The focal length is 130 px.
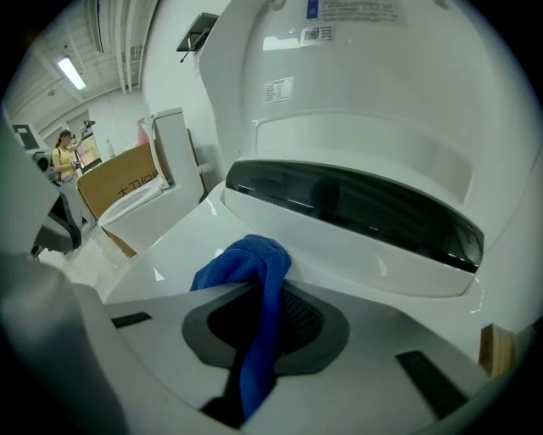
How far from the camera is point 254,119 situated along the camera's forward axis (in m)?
0.183

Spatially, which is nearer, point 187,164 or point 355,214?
point 355,214

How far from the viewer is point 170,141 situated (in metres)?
0.413

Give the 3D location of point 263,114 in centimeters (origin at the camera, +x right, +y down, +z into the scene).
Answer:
(-1.1, -16.3, 17.3)

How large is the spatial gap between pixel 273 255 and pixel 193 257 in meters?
0.097

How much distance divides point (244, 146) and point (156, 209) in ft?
1.819

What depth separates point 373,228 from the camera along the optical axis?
0.255 feet

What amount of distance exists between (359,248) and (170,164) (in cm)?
67.3

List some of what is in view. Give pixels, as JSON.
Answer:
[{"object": "cardboard box", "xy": [127, 186]}, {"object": "raised toilet lid", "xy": [382, 85]}, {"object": "barcode label", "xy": [317, 35]}]

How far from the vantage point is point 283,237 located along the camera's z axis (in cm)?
11.8

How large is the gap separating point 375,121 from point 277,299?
209 mm

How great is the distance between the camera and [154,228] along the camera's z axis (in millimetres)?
499

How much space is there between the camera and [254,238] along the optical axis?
0.116m

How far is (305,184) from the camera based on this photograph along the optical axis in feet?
0.359

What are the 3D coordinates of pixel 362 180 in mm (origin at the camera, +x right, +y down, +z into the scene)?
(74, -29, 88)

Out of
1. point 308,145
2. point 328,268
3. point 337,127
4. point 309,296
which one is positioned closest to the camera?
point 309,296

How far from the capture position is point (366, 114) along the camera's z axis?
0.344 feet

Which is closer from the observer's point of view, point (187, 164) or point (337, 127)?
point (337, 127)
